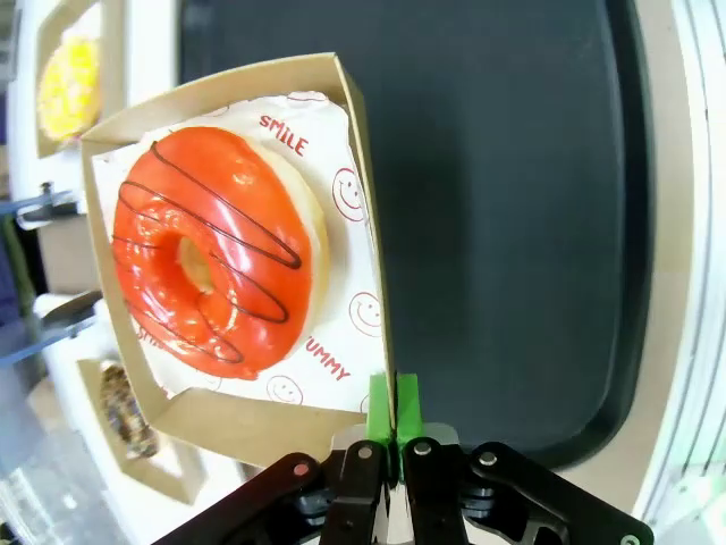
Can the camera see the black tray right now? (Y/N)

Y

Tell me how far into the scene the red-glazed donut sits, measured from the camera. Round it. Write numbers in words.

twelve centimetres

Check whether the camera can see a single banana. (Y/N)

N

